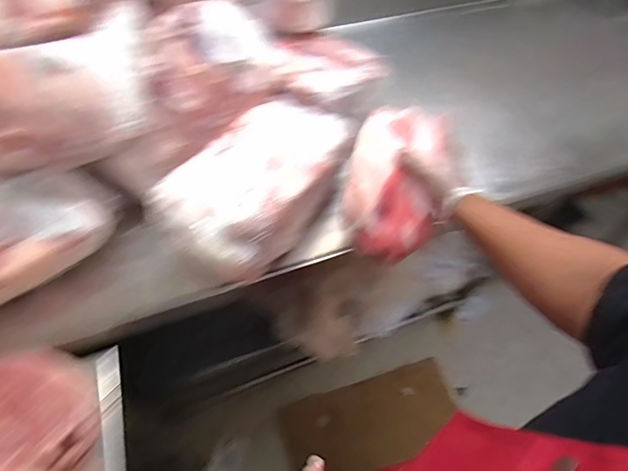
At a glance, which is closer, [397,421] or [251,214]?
[251,214]

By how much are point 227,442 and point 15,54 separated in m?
1.06

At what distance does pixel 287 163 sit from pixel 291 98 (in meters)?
0.16

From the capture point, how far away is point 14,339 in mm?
580

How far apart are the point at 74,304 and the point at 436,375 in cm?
115.4

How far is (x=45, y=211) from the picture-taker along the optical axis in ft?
1.88

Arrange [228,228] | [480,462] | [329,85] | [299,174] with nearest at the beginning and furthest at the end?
[480,462], [228,228], [299,174], [329,85]

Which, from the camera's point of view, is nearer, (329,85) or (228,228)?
(228,228)

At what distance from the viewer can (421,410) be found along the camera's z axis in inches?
51.84

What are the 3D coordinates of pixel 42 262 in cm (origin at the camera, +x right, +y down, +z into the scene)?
(-38.0, 3.8, 58.0)

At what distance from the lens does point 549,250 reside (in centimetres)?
45.6

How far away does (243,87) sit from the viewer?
2.226ft

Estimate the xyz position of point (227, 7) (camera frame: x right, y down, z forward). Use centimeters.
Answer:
(-14.1, -37.8, 66.7)

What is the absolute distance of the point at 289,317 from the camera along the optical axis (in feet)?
3.19

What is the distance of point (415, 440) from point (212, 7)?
1.31 meters

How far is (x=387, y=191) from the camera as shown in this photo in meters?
0.60

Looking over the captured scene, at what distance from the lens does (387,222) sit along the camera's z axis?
60.3cm

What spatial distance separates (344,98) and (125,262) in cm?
46.6

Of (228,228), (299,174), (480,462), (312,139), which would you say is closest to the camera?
(480,462)

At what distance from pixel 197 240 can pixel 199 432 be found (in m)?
0.81

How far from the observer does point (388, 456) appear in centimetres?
127.5

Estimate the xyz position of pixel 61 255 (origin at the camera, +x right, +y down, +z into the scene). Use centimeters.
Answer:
(-35.9, 2.8, 58.8)
